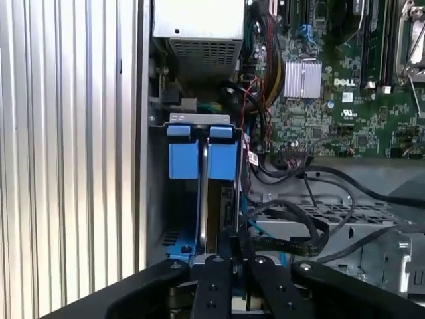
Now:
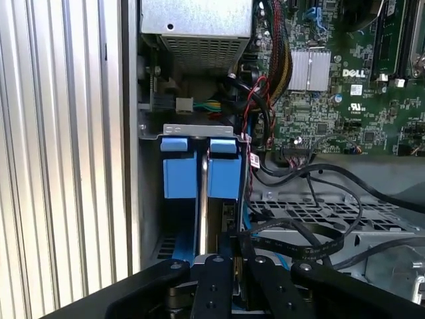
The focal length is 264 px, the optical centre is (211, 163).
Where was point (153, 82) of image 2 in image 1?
[162, 80]
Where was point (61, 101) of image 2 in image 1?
[79, 108]
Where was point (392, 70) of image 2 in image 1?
[378, 77]
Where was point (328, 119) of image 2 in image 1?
[322, 124]
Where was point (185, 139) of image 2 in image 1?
[188, 126]
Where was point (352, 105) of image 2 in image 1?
[345, 111]
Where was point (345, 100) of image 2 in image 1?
[337, 106]
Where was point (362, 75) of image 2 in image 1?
[352, 84]
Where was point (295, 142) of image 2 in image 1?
[292, 145]
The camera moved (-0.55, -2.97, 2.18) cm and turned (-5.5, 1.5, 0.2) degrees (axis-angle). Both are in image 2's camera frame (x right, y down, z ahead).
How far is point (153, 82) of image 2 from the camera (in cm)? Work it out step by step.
Same point in image 1: (162, 80)
Lens distortion: small
With the camera's turn undone = (162, 80) rotated by (5.5, -1.5, -0.2) degrees = (153, 51)
Parallax in y = 51 - 82 = -31 px
Pixels from centre = 51 - 163 = -112 px
Depth = (focal length · move down - pixels from centre · move ahead) / parallax = (264 · (-2.97) - (-112) · 2.18) / (-31) = (-784.08 - (-244.16)) / (-31) = -539.92 / (-31) = 17.4 cm
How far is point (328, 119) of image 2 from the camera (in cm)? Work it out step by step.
Same point in image 1: (322, 124)
Lens distortion: small
With the camera's turn undone = (322, 124) rotated by (5.5, -1.5, -0.2) degrees = (316, 98)
Parallax in y = 98 - 119 = -21 px
Pixels from centre = 98 - 163 = -65 px
Depth = (focal length · move down - pixels from centre · move ahead) / parallax = (264 · (-2.97) - (-65) · 2.18) / (-21) = (-784.08 - (-141.7)) / (-21) = -642.38 / (-21) = 30.6 cm
